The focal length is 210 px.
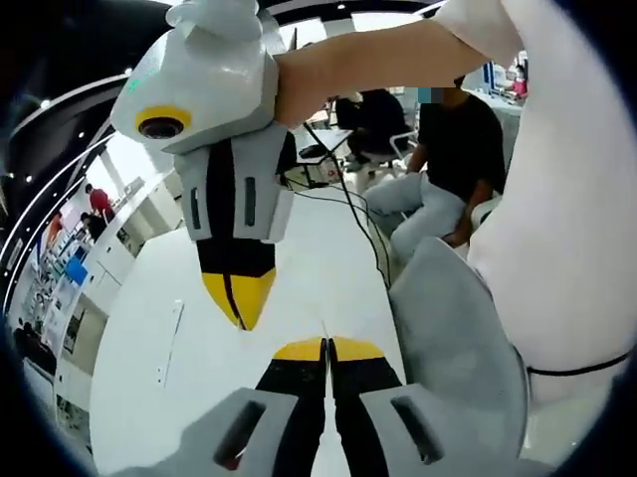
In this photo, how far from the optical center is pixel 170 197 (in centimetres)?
258.5

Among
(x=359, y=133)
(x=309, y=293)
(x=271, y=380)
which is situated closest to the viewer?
(x=271, y=380)

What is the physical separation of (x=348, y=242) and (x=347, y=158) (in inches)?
83.52

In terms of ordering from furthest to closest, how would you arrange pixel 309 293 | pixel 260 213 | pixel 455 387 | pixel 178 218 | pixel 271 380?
pixel 178 218, pixel 309 293, pixel 455 387, pixel 260 213, pixel 271 380

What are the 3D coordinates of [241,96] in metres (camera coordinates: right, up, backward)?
(-0.035, 0.060, -0.069)

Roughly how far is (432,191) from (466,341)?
31.42 inches

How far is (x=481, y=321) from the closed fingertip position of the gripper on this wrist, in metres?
0.236

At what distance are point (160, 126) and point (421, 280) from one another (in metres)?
0.383

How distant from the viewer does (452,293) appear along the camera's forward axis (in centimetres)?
26.8

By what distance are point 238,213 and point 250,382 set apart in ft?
1.277

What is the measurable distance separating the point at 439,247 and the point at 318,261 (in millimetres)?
304

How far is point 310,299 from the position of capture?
1.490 feet

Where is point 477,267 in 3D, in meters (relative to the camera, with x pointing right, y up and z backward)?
(0.231, -0.044, -0.254)

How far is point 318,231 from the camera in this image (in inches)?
24.22

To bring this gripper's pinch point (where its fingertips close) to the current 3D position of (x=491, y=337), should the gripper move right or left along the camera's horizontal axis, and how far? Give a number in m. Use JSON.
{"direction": "right", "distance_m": 0.217}

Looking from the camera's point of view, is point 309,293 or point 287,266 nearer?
point 309,293

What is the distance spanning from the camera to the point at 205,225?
11.6 centimetres

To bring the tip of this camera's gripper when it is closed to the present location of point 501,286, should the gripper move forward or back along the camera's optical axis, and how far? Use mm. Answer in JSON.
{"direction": "forward", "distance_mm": 59}

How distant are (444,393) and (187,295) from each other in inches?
27.52

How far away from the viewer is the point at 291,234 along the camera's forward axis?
0.636 m

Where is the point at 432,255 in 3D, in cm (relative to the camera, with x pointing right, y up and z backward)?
(17.9, -2.9, -31.5)

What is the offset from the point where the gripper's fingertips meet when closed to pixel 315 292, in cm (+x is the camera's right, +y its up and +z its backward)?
(-1.9, -7.2, -34.1)

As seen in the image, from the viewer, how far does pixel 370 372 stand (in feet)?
0.230

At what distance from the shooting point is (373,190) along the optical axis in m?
1.030

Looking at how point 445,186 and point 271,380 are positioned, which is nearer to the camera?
point 271,380

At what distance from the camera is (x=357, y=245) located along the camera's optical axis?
0.537 m

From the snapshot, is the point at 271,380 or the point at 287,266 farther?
the point at 287,266
